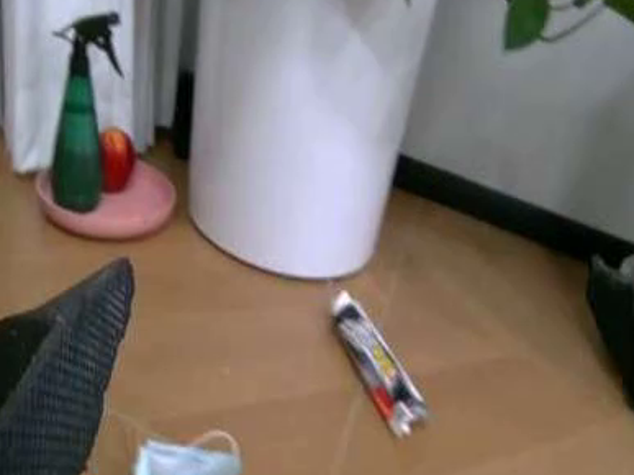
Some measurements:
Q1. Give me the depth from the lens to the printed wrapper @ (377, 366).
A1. 66.8 cm

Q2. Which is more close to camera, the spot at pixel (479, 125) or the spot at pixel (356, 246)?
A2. the spot at pixel (356, 246)

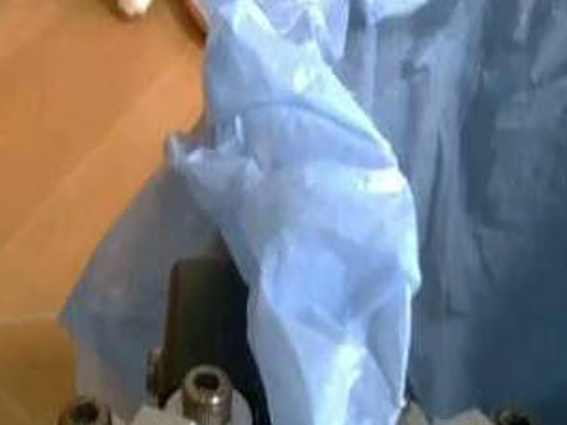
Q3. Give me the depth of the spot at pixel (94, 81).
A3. 59.6 cm

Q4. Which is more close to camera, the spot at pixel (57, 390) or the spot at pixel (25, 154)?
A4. the spot at pixel (57, 390)

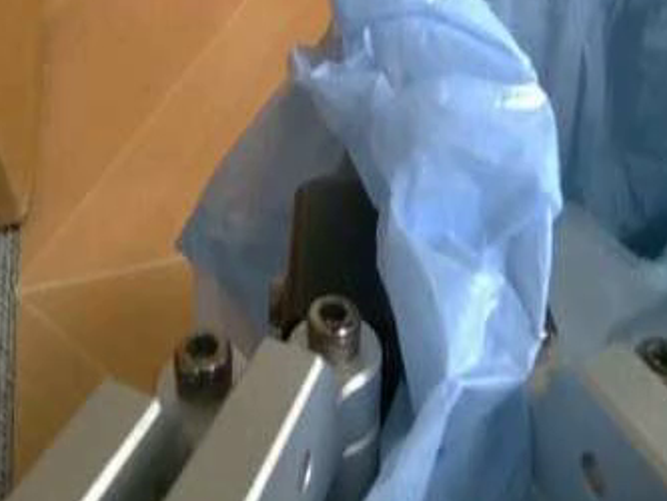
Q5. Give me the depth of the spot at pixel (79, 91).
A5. 54.4 cm

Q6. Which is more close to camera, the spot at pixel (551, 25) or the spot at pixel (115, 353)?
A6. the spot at pixel (551, 25)

